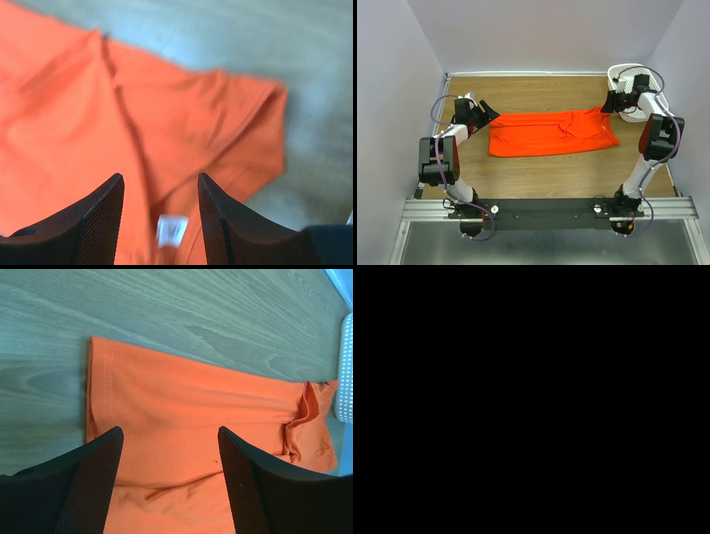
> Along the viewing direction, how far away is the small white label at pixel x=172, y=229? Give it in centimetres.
23.1 centimetres
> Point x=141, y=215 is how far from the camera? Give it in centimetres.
22.4 centimetres
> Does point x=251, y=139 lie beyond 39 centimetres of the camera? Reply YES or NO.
NO
